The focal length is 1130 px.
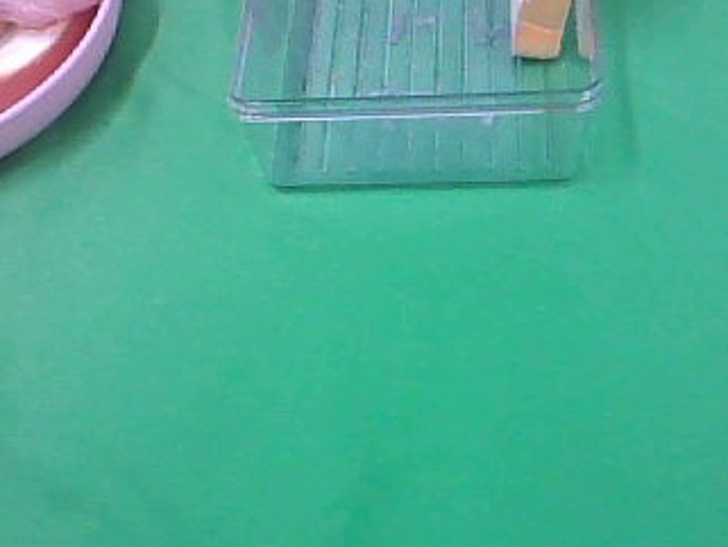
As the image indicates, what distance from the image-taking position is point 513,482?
1.150 feet

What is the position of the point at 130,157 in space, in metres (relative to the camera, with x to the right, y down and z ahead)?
(-0.092, -0.046, 0.453)

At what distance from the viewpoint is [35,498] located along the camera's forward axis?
364 millimetres

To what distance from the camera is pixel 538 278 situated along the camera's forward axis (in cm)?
39.8

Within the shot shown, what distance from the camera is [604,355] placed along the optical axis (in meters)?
0.376

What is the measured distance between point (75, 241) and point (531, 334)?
0.572 ft

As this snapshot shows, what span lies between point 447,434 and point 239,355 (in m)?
0.079

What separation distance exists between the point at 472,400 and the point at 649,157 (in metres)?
0.124

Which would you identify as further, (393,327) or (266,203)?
(266,203)

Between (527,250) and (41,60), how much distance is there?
8.21 inches

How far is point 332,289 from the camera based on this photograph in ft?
1.323

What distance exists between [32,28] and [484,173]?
0.636ft

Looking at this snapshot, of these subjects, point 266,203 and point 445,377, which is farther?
point 266,203

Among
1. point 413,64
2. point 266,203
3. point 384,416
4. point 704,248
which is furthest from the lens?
point 413,64

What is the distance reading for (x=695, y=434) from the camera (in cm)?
35.5

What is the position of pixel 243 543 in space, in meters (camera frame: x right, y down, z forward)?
(-0.037, 0.083, 0.347)

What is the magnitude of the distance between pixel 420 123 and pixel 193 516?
157mm

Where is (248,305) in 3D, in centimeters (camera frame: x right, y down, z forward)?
(-4.1, 1.1, 40.2)

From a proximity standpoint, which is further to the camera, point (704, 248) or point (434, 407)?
point (704, 248)

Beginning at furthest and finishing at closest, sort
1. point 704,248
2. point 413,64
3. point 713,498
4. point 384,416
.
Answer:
1. point 413,64
2. point 704,248
3. point 384,416
4. point 713,498

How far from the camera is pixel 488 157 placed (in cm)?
41.4

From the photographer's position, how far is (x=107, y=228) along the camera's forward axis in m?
0.431

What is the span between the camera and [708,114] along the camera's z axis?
43.7 cm
